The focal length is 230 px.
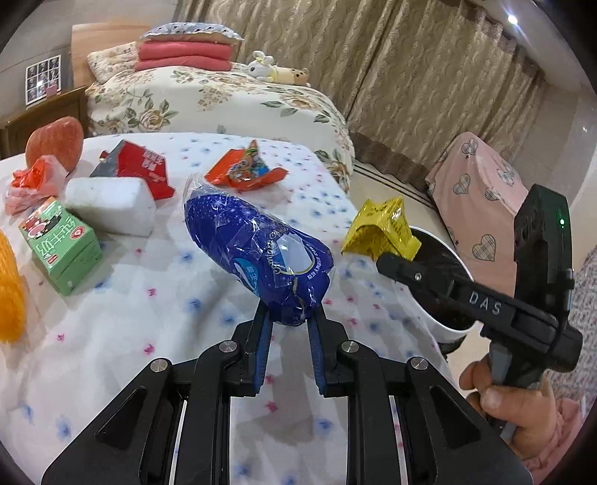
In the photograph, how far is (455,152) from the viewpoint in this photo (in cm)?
150.8

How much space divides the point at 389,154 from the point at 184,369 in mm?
2195

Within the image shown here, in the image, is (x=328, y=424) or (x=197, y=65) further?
(x=197, y=65)

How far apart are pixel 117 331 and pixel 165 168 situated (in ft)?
0.527

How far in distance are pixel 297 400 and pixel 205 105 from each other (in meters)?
0.988

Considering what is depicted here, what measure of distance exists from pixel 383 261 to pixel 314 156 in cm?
26.5

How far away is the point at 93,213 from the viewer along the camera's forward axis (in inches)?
5.11

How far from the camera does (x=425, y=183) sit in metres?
1.910

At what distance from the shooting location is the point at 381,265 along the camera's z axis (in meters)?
0.167

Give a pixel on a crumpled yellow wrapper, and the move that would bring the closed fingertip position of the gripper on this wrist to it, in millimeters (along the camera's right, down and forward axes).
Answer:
[380, 231], offset (74, -46, 43)

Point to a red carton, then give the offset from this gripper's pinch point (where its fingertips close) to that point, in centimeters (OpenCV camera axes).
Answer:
(139, 170), offset (-13.5, -10.4, 4.1)

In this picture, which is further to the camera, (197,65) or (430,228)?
(430,228)

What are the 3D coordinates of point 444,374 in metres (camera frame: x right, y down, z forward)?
(0.143, 0.117, 0.149)

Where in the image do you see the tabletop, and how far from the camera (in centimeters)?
(149, 317), 12.5 centimeters

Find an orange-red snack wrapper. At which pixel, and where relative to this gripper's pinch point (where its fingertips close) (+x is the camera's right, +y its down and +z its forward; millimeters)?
(246, 170), offset (-42, -112, 96)

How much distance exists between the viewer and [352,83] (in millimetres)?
1492

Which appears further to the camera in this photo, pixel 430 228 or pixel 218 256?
pixel 430 228

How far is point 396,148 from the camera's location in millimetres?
1790

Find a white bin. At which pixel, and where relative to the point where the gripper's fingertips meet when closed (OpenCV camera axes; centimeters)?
(443, 328), offset (18.3, 6.2, 8.1)

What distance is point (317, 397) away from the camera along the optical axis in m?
0.121

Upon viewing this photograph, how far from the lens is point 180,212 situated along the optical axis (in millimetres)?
199

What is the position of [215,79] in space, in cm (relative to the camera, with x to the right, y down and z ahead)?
(-31.8, -73.7, 79.1)

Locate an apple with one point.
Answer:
(56,141)
